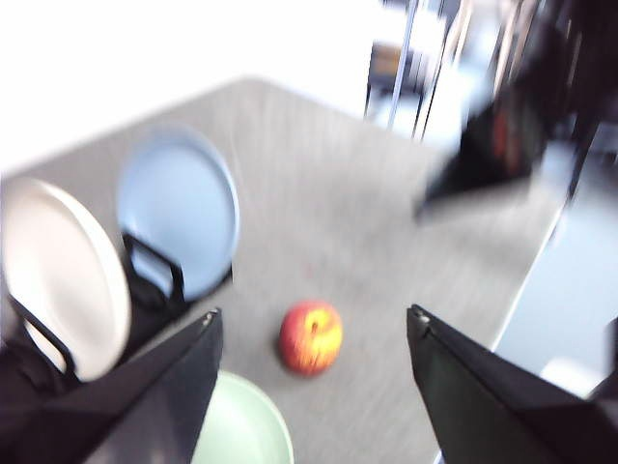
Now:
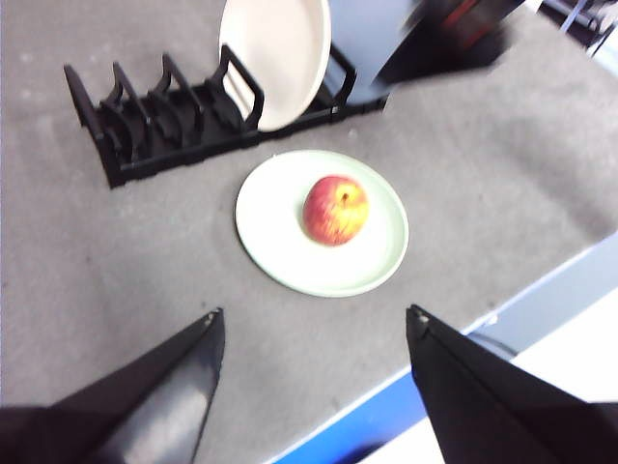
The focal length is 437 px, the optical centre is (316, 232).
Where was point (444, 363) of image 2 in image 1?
on the gripper
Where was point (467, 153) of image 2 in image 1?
[333, 295]
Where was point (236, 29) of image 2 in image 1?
[25, 272]
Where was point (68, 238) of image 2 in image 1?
out of view
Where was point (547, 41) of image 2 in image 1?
[372, 141]
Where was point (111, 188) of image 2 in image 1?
out of view
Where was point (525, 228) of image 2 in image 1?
hidden
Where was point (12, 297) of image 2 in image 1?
out of view
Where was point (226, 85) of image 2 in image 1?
[35, 333]
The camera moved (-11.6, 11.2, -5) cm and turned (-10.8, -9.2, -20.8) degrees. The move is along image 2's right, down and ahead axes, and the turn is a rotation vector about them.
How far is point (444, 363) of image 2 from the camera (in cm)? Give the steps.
In image 1: it moves with the camera, so can't triangulate
Estimated depth ~ 10.3 cm
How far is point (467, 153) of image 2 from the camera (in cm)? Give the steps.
In image 1: (333, 295)
Lens distortion: small
Without the rotation = (333, 295) rotated by (10.8, 9.2, 20.8) degrees = (393, 229)
Parallax in y = 229 - 153 = 76 px
Pixels from centre = 229 - 232 = -3 px
Depth = (focal length * move down - pixels from centre * move ahead) / parallax = (437 * 11.2 - (-3) * (-5)) / 76 = (4894.4 - 15) / 76 = 4879.4 / 76 = 64.2 cm
